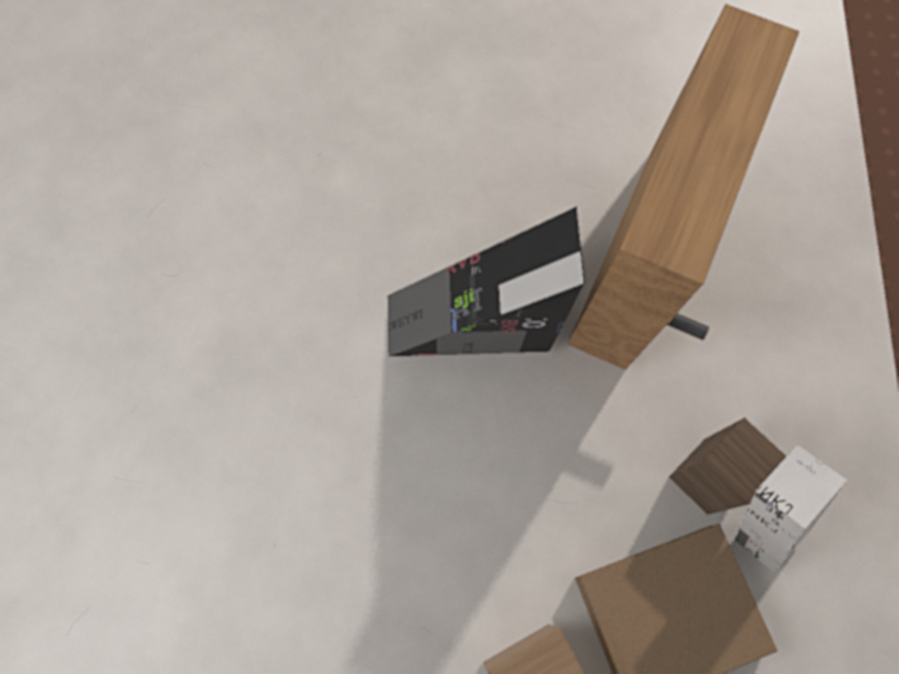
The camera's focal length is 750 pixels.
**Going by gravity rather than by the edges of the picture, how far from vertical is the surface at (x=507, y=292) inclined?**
42°.

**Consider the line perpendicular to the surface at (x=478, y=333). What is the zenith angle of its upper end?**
90°.

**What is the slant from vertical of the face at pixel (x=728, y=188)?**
90°.

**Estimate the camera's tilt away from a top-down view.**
18°.

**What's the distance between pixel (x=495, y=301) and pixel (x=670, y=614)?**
23.9 cm.

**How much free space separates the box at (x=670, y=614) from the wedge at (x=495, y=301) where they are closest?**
15.9 cm.

